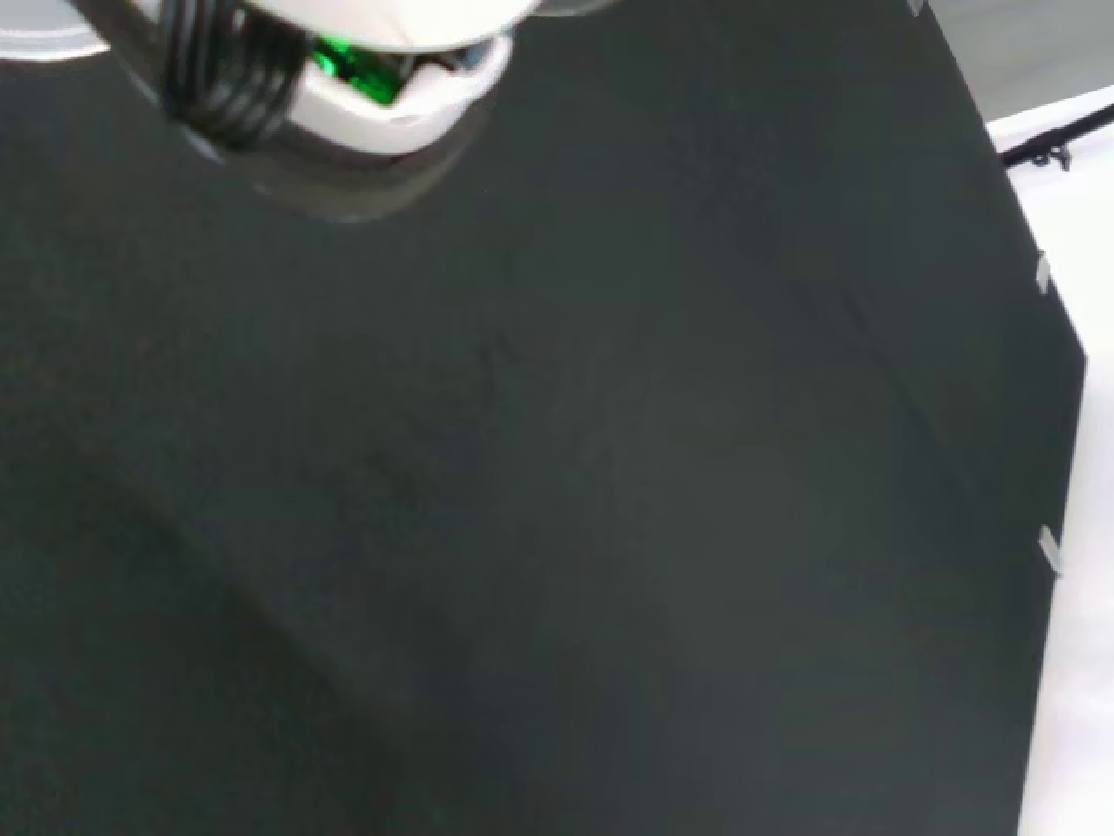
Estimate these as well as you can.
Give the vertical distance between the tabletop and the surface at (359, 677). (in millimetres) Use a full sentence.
Relative to the tabletop, the height of the surface at (359, 677) is 0 mm.

